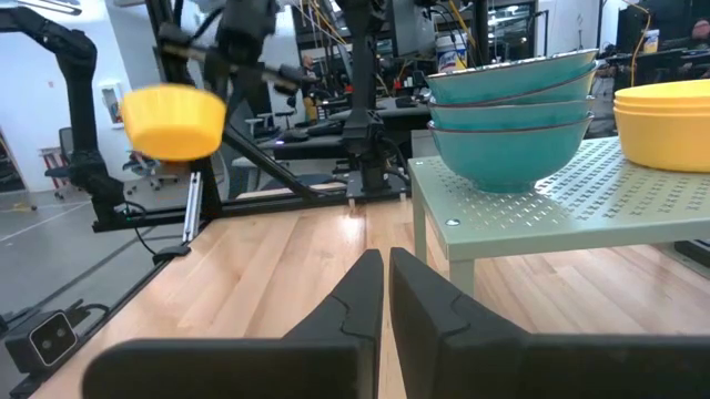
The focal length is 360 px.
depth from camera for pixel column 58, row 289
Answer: About 2373 millimetres from the camera.
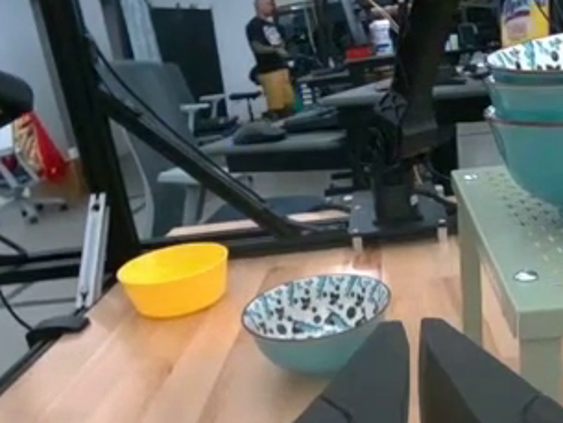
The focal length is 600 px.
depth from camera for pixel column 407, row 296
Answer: About 590 millimetres from the camera.
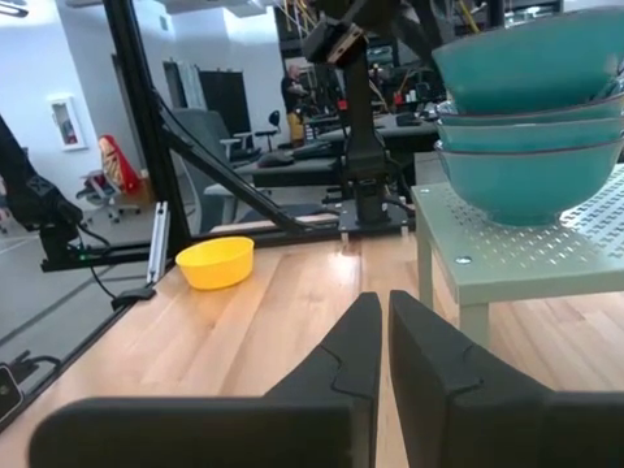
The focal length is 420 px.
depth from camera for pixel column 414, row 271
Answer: About 589 millimetres from the camera.
